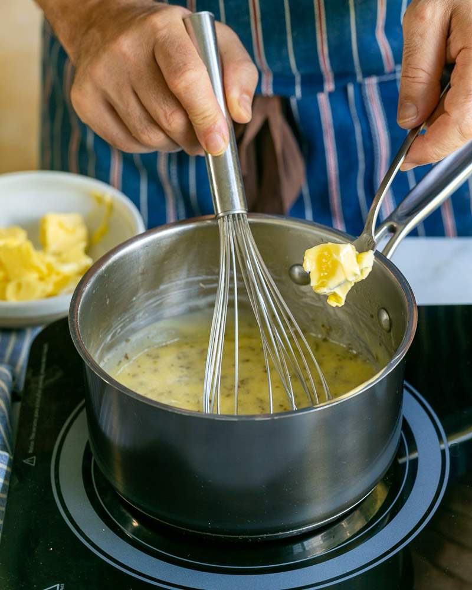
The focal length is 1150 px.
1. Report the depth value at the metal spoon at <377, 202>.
roughly 611 mm
